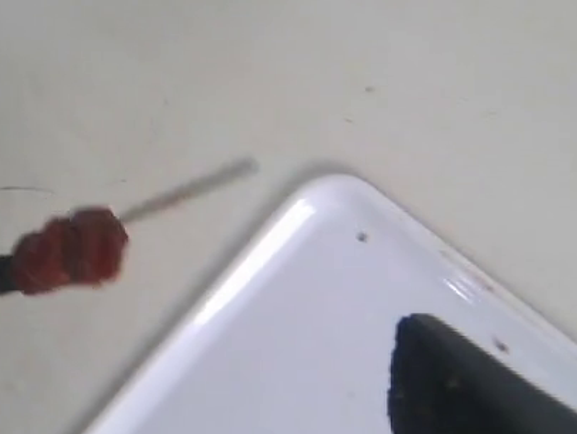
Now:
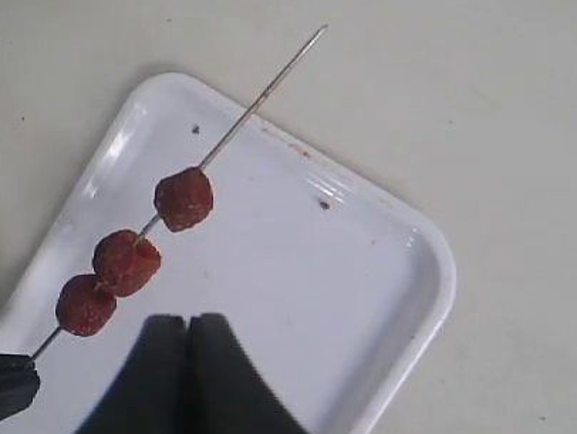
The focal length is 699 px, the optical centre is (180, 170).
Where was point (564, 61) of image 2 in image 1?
out of view
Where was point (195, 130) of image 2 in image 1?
[361, 237]
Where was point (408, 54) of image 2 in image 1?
out of view
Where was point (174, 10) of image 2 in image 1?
[353, 111]
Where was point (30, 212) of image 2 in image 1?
[172, 288]
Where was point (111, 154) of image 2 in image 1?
[267, 246]
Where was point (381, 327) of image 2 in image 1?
out of view
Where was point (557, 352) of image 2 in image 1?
out of view
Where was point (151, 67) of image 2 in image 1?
[321, 164]
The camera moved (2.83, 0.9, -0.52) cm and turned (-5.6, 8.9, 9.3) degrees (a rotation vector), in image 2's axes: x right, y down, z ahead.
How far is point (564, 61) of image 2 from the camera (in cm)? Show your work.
In image 1: out of view, so can't triangulate
Depth ≈ 28.5 cm
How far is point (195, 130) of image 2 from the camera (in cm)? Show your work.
In image 1: (361, 237)
Lens distortion: small
With the camera's turn undone = (361, 237) rotated by (5.6, -8.9, -9.3) degrees = (251, 147)
Parallax in x = 251 − 195 = 56 px
Pixels from centre = 251 − 180 = 71 px
Depth = (focal length × move right − pixels from centre × move ahead) / parallax = (699 × 2.83 − 71 × (-0.52)) / 56 = (1978.17 − (-36.92)) / 56 = 2015.09 / 56 = 36.0 cm
